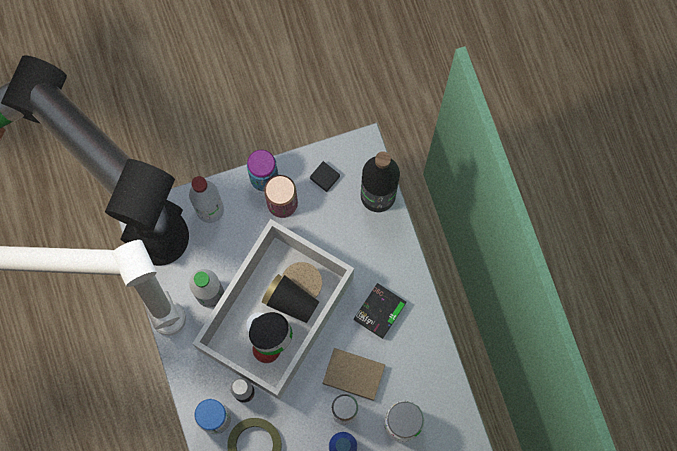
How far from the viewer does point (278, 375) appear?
272.2 centimetres

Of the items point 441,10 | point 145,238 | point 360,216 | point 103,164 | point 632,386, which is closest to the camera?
point 103,164

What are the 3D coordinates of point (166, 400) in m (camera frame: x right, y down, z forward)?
(-0.449, 0.456, 3.394)

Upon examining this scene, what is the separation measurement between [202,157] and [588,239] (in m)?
1.06

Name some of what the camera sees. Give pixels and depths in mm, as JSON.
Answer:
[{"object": "bottle", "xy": [206, 287], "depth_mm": 2599}, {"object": "block", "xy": [324, 176], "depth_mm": 2792}]

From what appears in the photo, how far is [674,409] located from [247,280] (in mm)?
1289

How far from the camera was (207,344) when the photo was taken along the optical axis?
273.5 centimetres

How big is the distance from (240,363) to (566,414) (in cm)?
68.0

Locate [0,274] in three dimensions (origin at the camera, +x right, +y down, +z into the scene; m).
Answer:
(-0.898, 0.130, 3.463)

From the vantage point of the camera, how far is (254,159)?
2.69 meters

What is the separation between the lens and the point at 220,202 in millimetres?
2714

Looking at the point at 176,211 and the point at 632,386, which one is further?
the point at 632,386

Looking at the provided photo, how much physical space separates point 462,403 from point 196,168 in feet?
3.81

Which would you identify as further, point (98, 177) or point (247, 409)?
point (247, 409)

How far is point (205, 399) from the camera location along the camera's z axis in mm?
2714

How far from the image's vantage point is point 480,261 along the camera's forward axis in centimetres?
306.4

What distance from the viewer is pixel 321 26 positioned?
361.1 centimetres

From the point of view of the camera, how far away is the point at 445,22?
11.856 feet
